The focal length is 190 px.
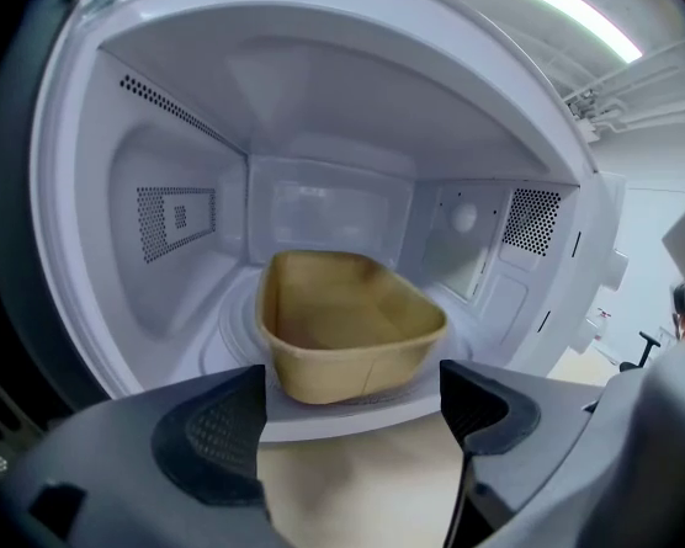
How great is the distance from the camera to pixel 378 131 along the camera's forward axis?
147 mm

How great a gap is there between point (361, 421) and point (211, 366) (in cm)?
11.1

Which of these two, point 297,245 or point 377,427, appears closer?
point 377,427

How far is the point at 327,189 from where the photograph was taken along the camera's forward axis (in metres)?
0.291

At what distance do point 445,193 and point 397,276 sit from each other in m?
0.163

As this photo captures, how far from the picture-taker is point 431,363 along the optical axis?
0.134 m

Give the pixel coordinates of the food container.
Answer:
[346,325]

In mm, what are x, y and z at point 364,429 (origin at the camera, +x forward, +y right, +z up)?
(106, 14, -108)

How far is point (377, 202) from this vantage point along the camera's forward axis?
31.3cm

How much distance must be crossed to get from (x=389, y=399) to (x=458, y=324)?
0.138m

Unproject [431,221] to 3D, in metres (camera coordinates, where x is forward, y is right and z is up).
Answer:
(0.261, 0.137, 0.082)

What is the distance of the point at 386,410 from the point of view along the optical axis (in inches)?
4.02

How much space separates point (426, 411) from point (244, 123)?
29.5 cm

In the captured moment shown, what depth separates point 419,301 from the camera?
0.133m

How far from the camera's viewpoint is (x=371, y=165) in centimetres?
26.1

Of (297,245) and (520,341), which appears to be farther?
(297,245)

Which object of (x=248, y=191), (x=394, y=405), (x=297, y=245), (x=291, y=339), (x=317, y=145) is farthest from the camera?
(x=297, y=245)

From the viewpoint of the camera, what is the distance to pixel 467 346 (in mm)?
160
